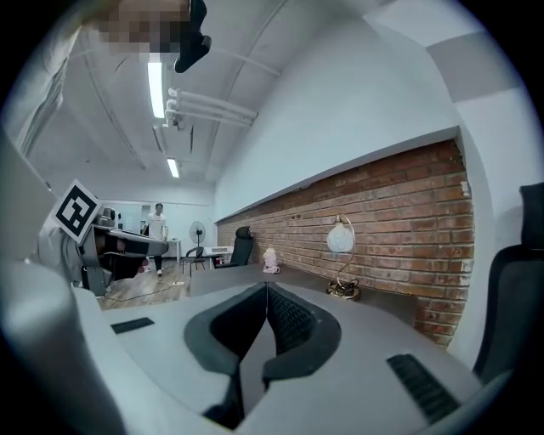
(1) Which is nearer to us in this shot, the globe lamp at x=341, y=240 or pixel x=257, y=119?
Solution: the globe lamp at x=341, y=240
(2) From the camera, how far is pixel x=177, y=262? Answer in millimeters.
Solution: 3593 millimeters
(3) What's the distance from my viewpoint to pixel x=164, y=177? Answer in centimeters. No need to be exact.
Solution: 386 centimeters
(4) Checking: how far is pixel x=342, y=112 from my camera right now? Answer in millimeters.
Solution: 550 millimeters
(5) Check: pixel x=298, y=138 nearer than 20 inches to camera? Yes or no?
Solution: no
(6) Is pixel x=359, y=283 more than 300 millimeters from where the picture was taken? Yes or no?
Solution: yes
